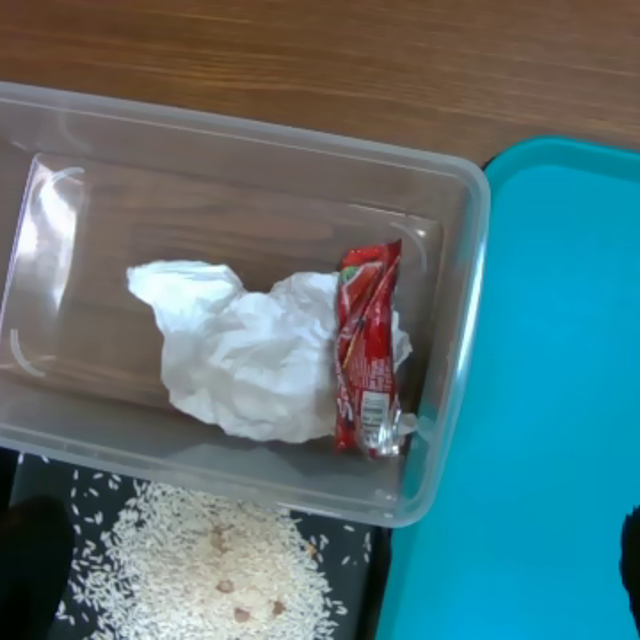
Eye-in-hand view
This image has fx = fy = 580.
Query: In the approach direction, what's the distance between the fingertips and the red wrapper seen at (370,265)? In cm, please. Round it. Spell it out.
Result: Twenty-seven centimetres.
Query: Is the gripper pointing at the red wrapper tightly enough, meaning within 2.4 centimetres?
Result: Nope.
